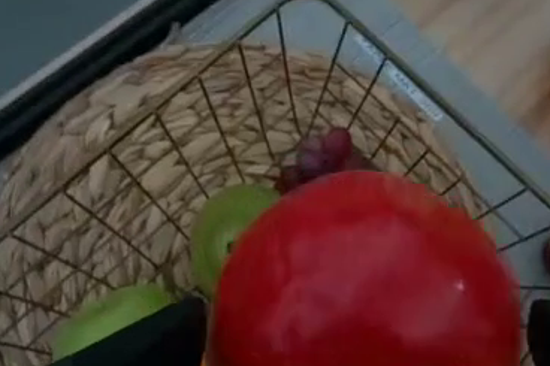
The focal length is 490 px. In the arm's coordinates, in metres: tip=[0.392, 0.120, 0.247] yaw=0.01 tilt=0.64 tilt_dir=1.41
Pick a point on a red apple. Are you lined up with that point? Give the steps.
Red apple: at (365, 335)
Going straight down, the gripper lands at: (376, 326)
Offset right in the image ≈ -0.007 m
Offset up in the image ≈ -0.004 m
Image right, in the arm's axes = (cos(yaw), sin(yaw)) = (cos(0.01), sin(0.01)) = (1.000, 0.010)
Image up, in the arm's axes = (-sin(yaw), cos(yaw)) = (-0.010, 1.000)
Move = offset right * image right + offset up * image up = -0.007 * (1.000, 0.010) + (-0.004) * (-0.010, 1.000) = (-0.007, -0.004) m
Goal = tip + move = (0.392, 0.120) + (-0.007, -0.004) = (0.385, 0.116) m
Length of the move = sqrt((-0.007)^2 + (-0.004)^2) = 0.008 m
Lined up (within 0.02 m)? 0.008 < 0.02, so yes
